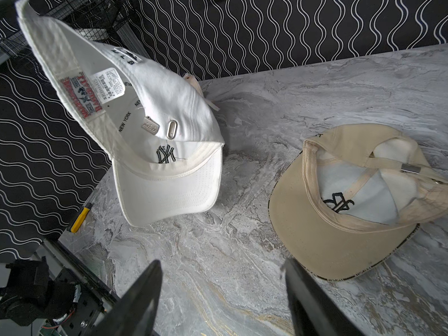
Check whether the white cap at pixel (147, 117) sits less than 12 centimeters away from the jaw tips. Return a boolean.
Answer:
False
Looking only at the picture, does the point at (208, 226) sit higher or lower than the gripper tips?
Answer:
Higher.
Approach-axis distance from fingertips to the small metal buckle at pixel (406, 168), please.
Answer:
19.7 centimeters.
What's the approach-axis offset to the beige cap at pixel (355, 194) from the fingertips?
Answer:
21.6 centimeters.
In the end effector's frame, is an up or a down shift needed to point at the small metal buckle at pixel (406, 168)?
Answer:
Down.
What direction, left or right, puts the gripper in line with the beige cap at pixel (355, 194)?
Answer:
Right.
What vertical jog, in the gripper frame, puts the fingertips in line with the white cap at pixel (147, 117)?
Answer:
Up: 2.1 centimeters.
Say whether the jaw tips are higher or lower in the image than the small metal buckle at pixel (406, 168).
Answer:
Lower.
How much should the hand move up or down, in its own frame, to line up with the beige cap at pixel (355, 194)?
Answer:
Down: 11.0 centimeters.
